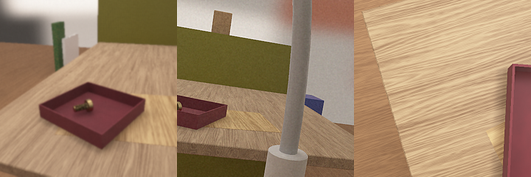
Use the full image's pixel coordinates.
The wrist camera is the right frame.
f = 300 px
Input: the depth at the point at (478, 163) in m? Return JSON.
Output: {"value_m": 0.431}
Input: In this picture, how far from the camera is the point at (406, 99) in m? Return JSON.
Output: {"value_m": 0.446}
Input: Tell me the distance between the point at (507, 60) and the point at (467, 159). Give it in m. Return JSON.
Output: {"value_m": 0.159}
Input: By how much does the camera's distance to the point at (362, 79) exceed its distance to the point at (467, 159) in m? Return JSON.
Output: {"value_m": 0.884}
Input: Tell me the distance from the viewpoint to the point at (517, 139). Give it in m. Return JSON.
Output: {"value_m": 0.427}
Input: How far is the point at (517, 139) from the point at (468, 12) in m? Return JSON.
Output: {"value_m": 0.205}
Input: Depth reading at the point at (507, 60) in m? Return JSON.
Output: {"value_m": 0.444}
